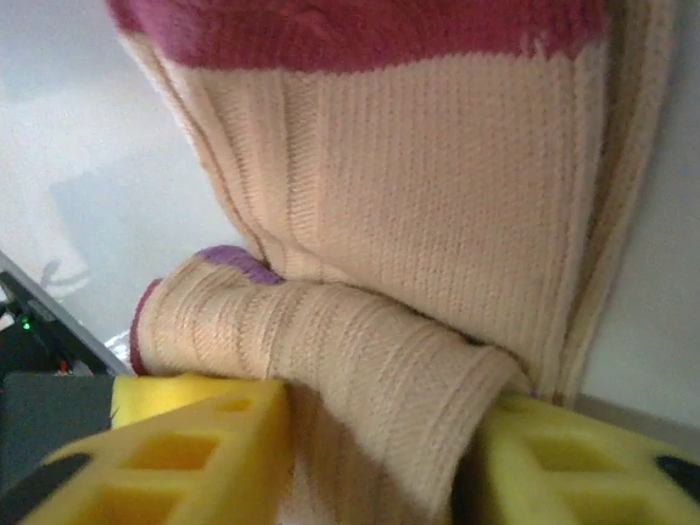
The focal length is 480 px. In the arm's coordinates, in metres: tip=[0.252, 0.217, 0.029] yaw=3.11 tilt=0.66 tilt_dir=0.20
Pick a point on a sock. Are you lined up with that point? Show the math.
Sock: at (430, 161)
Going straight down, the gripper lands at: (424, 346)
Error right in the image ≈ 0.000 m
Error up in the image ≈ 0.047 m
Image right, in the arm's axes = (cos(yaw), sin(yaw)) = (cos(3.11), sin(3.11)) = (-1.000, 0.032)
Image up, in the arm's axes = (-sin(yaw), cos(yaw)) = (-0.032, -1.000)
Move = error right × image right + error up × image up = 0.000 × (-1.000, 0.032) + 0.047 × (-0.032, -1.000) = (-0.002, -0.047) m
New position = tip + move = (0.252, 0.217) + (-0.002, -0.047) = (0.250, 0.170) m
Distance to move = √((-0.002)² + (-0.047)²) = 0.047 m
Lined up (within 0.02 m)? 0.047 ≥ 0.02, so no
